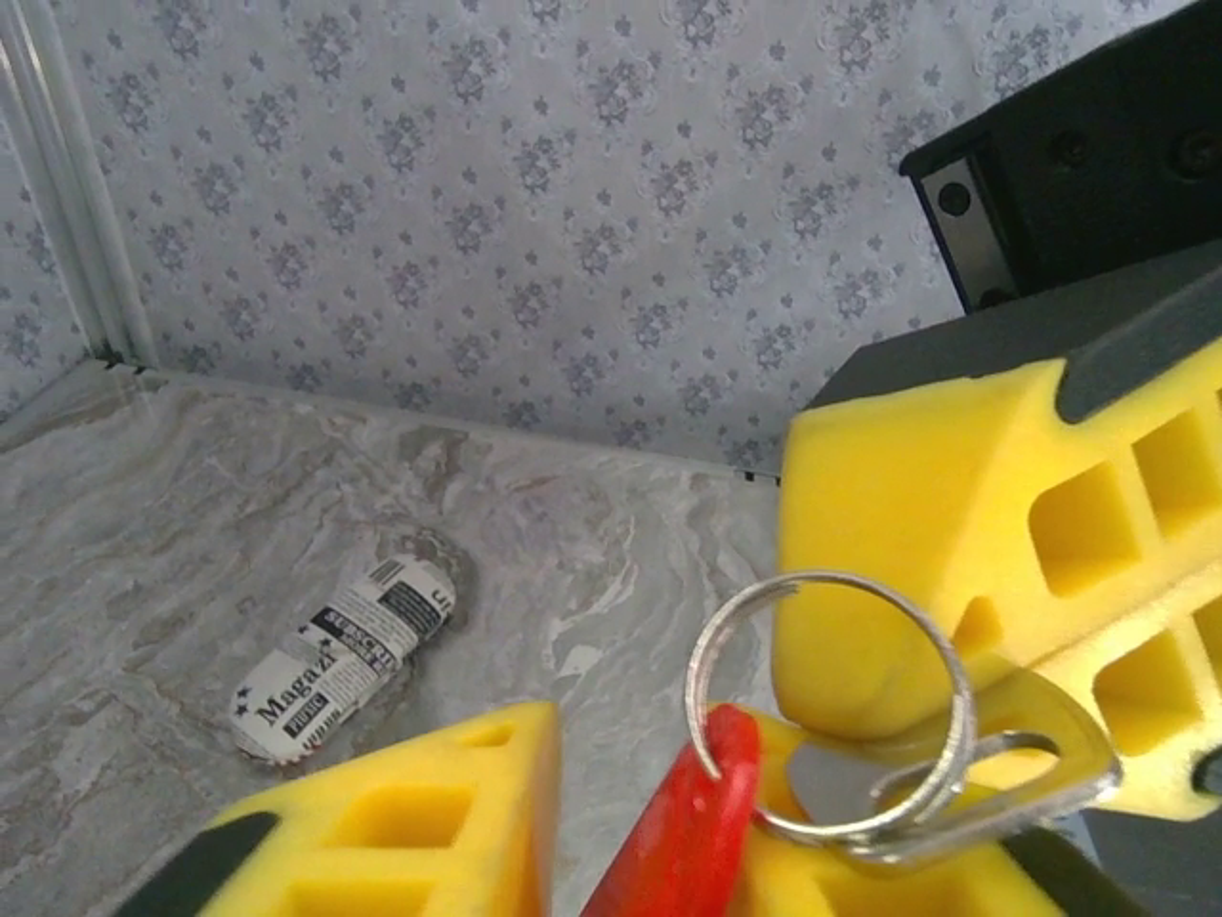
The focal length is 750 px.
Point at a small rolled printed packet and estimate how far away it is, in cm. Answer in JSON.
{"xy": [348, 652], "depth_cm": 45.4}
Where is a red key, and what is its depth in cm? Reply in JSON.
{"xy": [673, 837], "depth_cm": 6.2}
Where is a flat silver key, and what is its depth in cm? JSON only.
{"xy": [965, 780], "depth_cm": 6.8}
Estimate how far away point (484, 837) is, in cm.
6.0
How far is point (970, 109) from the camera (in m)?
0.558
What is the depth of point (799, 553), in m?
0.083
